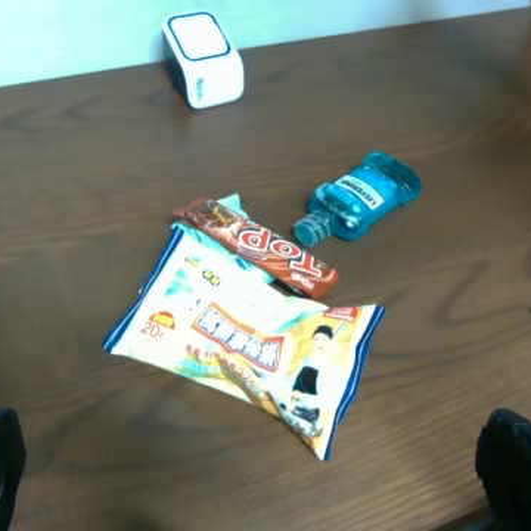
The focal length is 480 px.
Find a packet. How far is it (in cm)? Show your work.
Location: (248, 238)
Endpoints: (190, 204), (329, 288)
Apparent size = √((329 - 190)² + (288 - 204)²) = 162 px
Physical size ≈ 16.8 cm
Distance = focal length × physical size / apparent size = 480 × 16.8 / 162 = 49.8 cm
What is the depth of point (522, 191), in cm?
62.3
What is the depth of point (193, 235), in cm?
47.5
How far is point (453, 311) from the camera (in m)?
0.497
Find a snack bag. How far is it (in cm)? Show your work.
Location: (261, 344)
Endpoints: (148, 281), (356, 385)
Apparent size = √((356 - 148)² + (385 - 281)²) = 233 px
Physical size ≈ 20.5 cm
Distance = focal length × physical size / apparent size = 480 × 20.5 / 233 = 42.2 cm
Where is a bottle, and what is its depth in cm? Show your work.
Location: (379, 186)
Endpoints: (339, 180), (370, 227)
Apparent size = √((370 - 339)² + (227 - 180)²) = 56 px
Physical size ≈ 6.4 cm
Distance = focal length × physical size / apparent size = 480 × 6.4 / 56 = 54.9 cm
